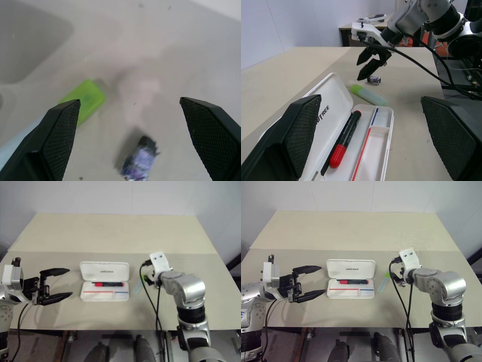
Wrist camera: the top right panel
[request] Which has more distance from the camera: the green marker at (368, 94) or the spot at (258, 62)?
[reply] spot at (258, 62)
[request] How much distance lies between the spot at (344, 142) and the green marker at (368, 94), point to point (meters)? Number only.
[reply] 0.157
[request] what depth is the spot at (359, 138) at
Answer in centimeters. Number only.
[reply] 26.3
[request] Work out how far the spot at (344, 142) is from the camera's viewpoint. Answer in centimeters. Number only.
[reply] 24.1
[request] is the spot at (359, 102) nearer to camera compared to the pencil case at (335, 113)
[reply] no
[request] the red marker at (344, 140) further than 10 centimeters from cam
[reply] yes
